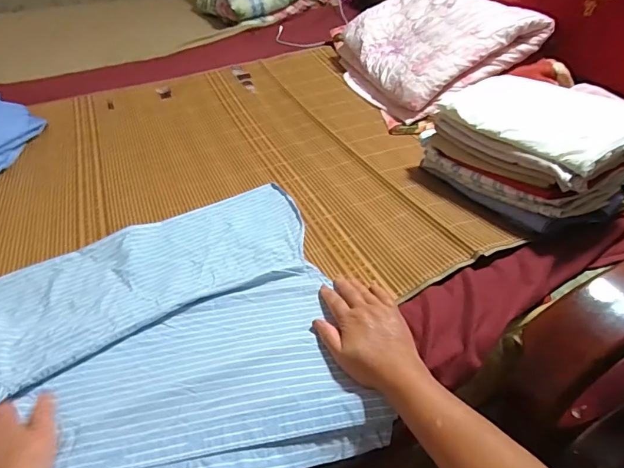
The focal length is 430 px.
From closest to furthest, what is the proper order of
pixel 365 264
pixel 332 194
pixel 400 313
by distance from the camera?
pixel 400 313 < pixel 365 264 < pixel 332 194

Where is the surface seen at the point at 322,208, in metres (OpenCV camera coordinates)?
(0.019, -0.045, 0.762)

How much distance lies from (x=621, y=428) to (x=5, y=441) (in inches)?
28.25

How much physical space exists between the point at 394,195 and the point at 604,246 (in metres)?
0.328

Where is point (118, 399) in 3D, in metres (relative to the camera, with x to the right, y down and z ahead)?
(-0.216, 0.184, 0.494)

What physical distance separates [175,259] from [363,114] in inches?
23.04

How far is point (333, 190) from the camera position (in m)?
0.801

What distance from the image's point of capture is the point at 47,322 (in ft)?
1.881

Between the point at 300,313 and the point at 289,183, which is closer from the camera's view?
the point at 300,313

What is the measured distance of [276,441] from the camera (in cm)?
47.0

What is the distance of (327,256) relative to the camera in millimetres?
672

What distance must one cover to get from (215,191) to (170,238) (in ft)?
0.532

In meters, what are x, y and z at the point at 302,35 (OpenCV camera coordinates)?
(-0.032, -0.683, 1.465)

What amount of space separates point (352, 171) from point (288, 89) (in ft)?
1.334

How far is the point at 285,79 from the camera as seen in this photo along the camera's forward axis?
3.841 feet

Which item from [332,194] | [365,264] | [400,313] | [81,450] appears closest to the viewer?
[81,450]

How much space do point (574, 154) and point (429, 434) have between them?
0.422 metres

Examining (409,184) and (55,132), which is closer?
(409,184)

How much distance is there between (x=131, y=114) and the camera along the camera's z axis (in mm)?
1050

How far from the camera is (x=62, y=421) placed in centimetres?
47.1

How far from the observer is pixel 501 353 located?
1.862ft

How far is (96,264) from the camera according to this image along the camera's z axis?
664 mm

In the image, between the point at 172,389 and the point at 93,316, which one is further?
the point at 93,316
